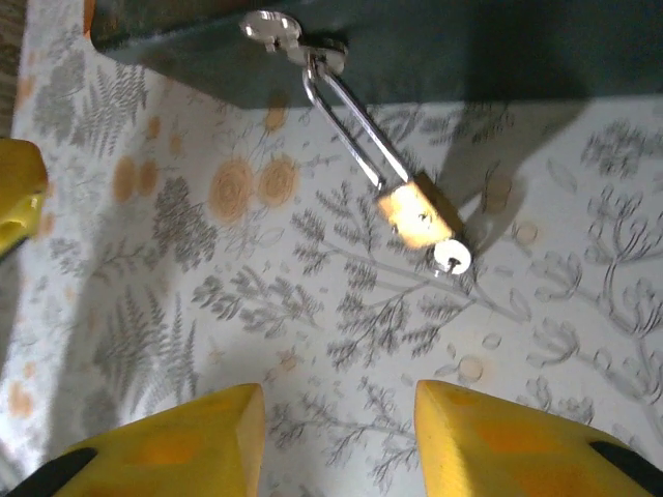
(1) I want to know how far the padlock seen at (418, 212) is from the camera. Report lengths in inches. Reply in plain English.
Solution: The distance between the lens and the padlock seen at (418, 212) is 5.7 in.
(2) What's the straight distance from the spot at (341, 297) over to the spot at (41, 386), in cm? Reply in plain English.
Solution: Measured in 3D, the distance from the spot at (341, 297) to the spot at (41, 386) is 40.7 cm.
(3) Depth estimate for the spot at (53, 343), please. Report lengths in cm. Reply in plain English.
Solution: In camera coordinates, the spot at (53, 343) has a depth of 41.2 cm.
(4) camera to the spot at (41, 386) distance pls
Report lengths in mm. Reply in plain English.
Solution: From the viewpoint of this photo, the spot at (41, 386) is 423 mm away.
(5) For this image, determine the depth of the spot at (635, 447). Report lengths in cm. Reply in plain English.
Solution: From the lens, the spot at (635, 447) is about 12.2 cm away.
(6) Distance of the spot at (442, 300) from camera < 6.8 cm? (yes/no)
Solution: no
